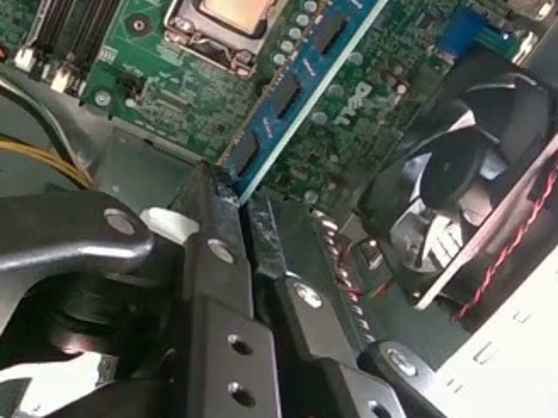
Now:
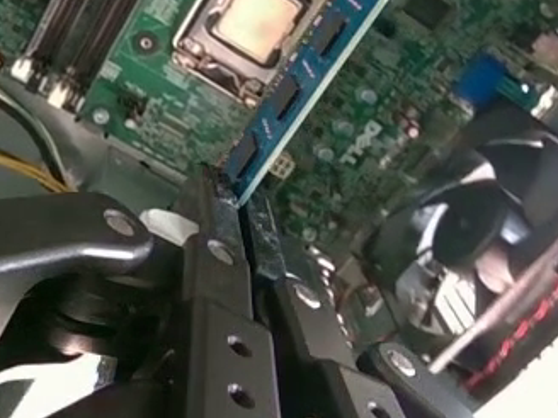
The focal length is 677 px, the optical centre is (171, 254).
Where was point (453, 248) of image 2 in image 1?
[438, 191]
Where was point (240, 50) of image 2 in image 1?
[228, 23]
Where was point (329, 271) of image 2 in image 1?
[333, 230]
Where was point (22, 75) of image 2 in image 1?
[25, 64]
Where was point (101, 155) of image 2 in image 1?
[106, 136]
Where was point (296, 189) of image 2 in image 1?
[294, 154]
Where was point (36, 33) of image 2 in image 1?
[34, 23]
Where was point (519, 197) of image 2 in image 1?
[497, 137]
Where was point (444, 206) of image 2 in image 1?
[430, 154]
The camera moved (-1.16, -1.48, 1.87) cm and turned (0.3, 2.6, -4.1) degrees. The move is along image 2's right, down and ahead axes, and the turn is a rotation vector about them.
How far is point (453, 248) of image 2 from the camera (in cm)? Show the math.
Match in image 1: (438, 191)
Lens distortion: small
With the camera's turn undone = (438, 191) rotated by (-0.3, -2.6, 4.1) degrees = (407, 213)
Parallax in x = 407 - 453 = -46 px
Pixels from centre = 407 - 171 = 236 px
Depth = (focal length · move right - pixels from centre · move ahead) / parallax = (677 · (-1.16) - 236 · 1.87) / (-46) = (-785.32 - 441.32) / (-46) = -1226.64 / (-46) = 26.7 cm
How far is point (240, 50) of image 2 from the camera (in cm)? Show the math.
Match in image 1: (228, 23)
Lens distortion: small
With the camera's turn undone = (228, 23) rotated by (-0.3, -2.6, 4.1) degrees = (213, 31)
Parallax in x = 213 - 240 = -27 px
Pixels from centre = 213 - 171 = 42 px
Depth = (focal length · move right - pixels from centre · move ahead) / parallax = (677 · (-1.16) - 42 · 1.87) / (-27) = (-785.32 - 78.54) / (-27) = -863.86 / (-27) = 32.0 cm
